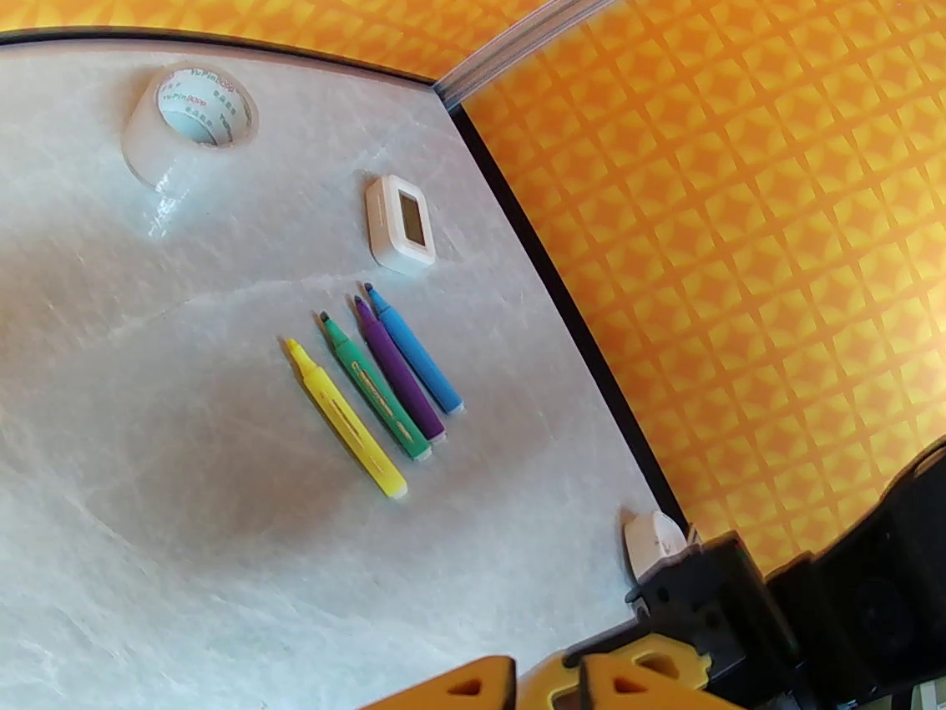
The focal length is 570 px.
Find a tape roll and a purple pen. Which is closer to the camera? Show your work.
Tape roll: pixel (194, 115), depth ≈ 30.5 cm
Purple pen: pixel (391, 364), depth ≈ 38.7 cm
Comparison: 30.5 < 38.7
Closer to the camera: tape roll
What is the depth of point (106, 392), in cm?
21.6
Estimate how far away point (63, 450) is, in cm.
18.5
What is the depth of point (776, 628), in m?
0.14
